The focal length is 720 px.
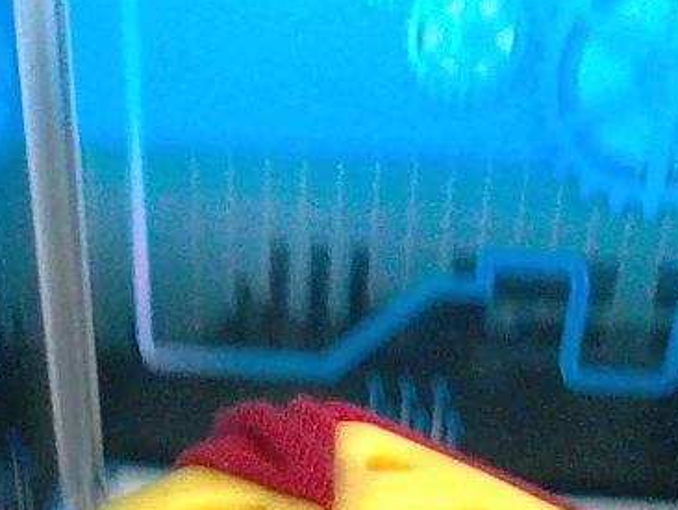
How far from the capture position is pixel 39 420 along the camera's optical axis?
762 mm

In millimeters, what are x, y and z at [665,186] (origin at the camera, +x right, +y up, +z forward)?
(330, 70, 731)

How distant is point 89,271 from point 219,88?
9.86 inches

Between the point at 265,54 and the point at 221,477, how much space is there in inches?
25.58

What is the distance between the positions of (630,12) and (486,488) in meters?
0.693

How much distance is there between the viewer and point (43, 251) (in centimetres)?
72.5

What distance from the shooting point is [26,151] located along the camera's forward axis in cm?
67.6

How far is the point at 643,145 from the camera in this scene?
0.716 metres

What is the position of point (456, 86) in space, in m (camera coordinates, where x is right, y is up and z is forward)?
(0.114, 0.165, 0.696)

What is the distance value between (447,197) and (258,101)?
0.215 metres

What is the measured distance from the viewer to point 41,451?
30.50 inches

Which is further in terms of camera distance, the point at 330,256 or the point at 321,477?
the point at 330,256

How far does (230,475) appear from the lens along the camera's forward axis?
3.02 inches

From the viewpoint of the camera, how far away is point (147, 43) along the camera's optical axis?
682mm

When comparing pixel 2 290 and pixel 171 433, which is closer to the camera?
pixel 2 290

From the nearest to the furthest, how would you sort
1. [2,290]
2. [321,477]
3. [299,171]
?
[321,477] < [2,290] < [299,171]

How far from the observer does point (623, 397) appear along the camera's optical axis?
824 mm

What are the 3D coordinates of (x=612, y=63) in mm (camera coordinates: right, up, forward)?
(262, 183, 685)

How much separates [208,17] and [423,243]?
315 millimetres

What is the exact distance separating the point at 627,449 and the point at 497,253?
0.952 ft

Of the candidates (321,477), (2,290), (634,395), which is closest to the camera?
(321,477)

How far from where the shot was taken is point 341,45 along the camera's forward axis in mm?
682
